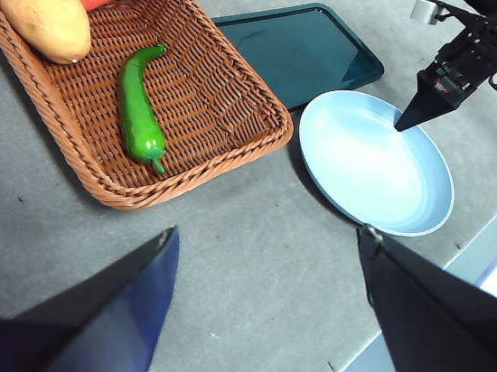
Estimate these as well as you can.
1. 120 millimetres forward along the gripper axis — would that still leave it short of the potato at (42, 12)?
yes
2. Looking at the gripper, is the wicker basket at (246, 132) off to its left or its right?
For the wicker basket at (246, 132), it's left.
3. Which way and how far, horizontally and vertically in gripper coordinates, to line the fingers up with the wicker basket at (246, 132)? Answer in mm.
Move 26 millimetres left and 50 millimetres down.
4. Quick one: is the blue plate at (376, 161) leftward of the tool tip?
no
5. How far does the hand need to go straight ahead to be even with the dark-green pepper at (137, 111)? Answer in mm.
Roughly 243 millimetres.
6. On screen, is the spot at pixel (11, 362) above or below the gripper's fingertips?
The spot at pixel (11, 362) appears below the gripper's fingertips in the picture.
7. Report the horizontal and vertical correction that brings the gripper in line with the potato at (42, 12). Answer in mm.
Shift 192 millimetres left and 63 millimetres up.
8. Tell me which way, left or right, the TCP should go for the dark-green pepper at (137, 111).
Left, judging by the image.
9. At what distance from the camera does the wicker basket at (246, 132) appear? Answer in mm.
Estimated at 410 millimetres.
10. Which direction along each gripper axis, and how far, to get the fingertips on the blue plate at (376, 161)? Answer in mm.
It's 127 millimetres right, 109 millimetres down and 359 millimetres forward in the gripper's frame.
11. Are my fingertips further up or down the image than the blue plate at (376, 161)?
In the image, the fingertips appear further down.
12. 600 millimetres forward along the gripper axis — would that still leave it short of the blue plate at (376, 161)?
no
